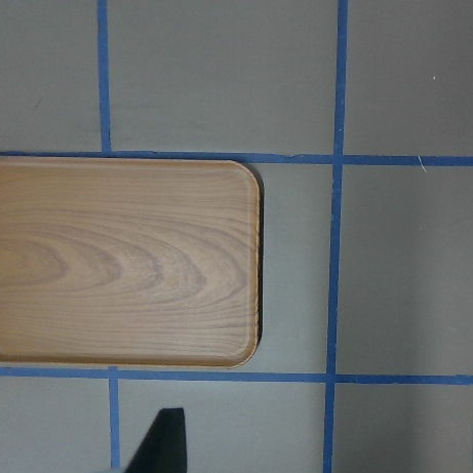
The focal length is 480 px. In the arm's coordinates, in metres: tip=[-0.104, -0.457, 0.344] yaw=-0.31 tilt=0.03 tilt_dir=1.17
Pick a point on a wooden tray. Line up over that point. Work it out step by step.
Wooden tray: at (106, 261)
Spot straight below the gripper: (303, 273)
Error right in the picture ≈ -0.213 m
Error up in the picture ≈ 0.017 m
Picture right, in the arm's axes = (cos(yaw), sin(yaw)) = (cos(-0.31), sin(-0.31)) = (0.952, -0.305)
Picture up, in the arm's axes = (-sin(yaw), cos(yaw)) = (0.305, 0.952)
Move = error right × picture right + error up × picture up = -0.213 × (0.952, -0.305) + 0.017 × (0.305, 0.952) = (-0.198, 0.081) m
New position = tip + move = (-0.104, -0.457) + (-0.198, 0.081) = (-0.302, -0.376) m
Distance to move = √((-0.198)² + 0.081²) = 0.214 m
Lined up already (within 0.02 m)? 0.214 ≥ 0.02, so no
